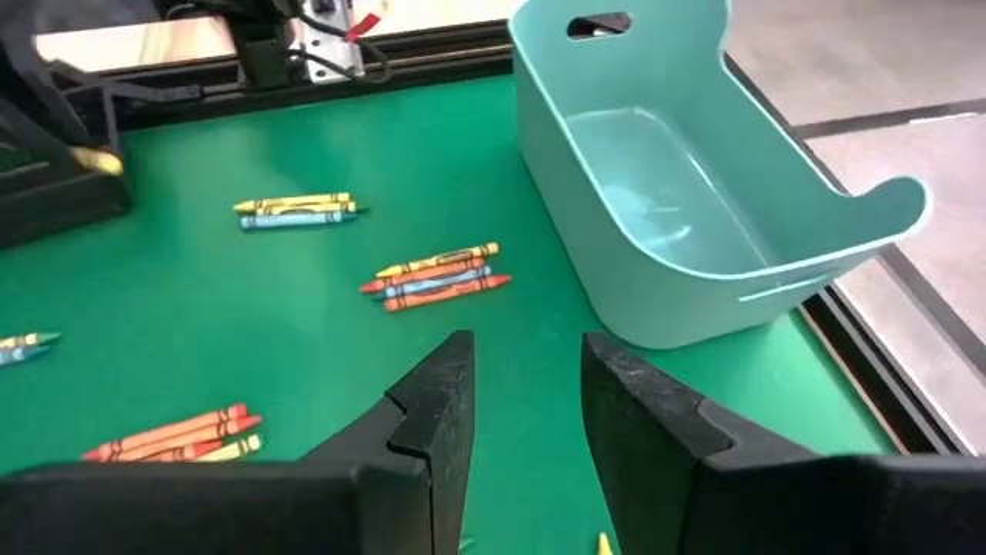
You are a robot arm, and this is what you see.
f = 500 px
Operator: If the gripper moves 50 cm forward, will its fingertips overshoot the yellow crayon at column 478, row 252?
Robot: Yes
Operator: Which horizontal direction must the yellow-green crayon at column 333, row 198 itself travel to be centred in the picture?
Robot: Right
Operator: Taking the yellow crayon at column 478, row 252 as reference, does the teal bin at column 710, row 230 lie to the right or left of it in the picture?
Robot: Right
